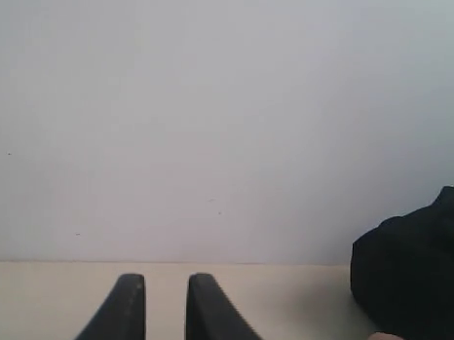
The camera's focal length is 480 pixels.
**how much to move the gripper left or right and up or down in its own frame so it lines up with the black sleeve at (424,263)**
right by 248 mm / down by 164 mm

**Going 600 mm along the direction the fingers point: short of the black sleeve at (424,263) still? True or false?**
false

